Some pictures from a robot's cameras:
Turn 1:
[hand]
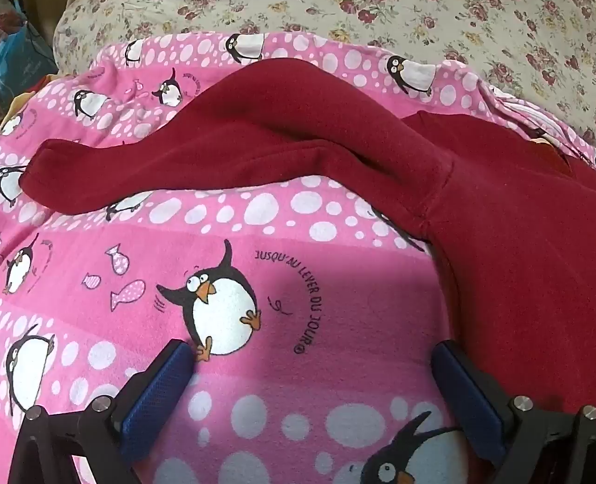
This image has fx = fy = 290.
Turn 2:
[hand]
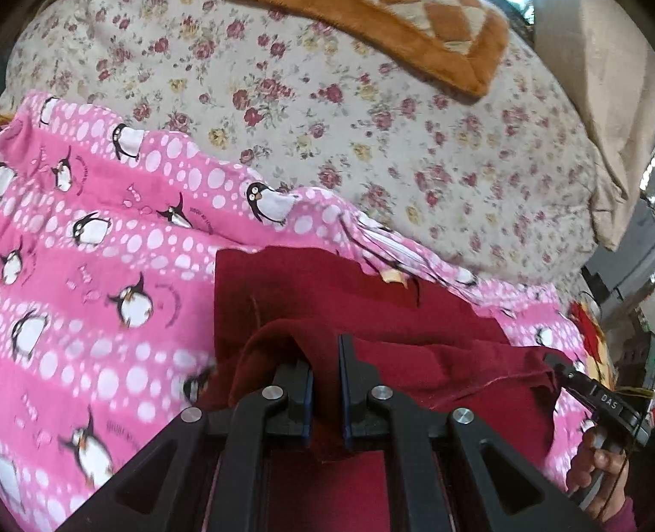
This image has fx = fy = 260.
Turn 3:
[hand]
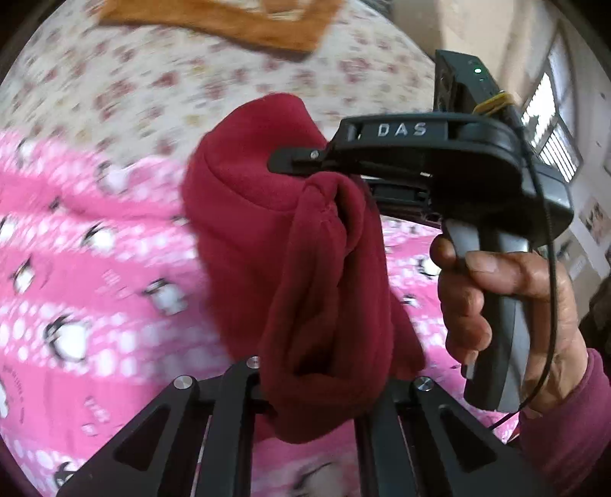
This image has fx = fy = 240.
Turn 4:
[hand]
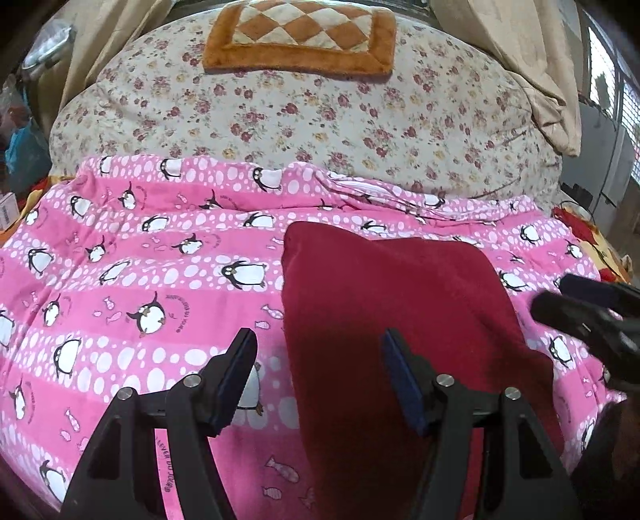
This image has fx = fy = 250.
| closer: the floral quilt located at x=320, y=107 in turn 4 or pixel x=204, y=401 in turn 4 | pixel x=204, y=401 in turn 4 |
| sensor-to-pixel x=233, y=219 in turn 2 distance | 27 cm |
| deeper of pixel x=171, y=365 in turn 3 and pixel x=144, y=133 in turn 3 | pixel x=144, y=133 in turn 3 |
